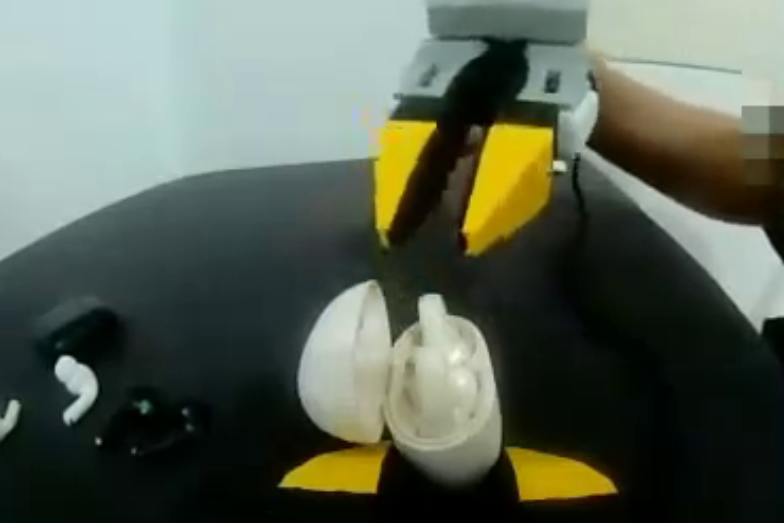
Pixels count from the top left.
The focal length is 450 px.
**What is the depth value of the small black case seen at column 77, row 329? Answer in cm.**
About 18.1 centimeters from the camera.

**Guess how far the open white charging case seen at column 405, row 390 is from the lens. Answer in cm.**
Depth: 9.7 centimeters.

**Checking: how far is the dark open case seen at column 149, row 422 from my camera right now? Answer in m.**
I'd say 0.131 meters.

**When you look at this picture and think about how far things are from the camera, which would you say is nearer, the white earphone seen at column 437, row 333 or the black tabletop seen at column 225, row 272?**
the white earphone

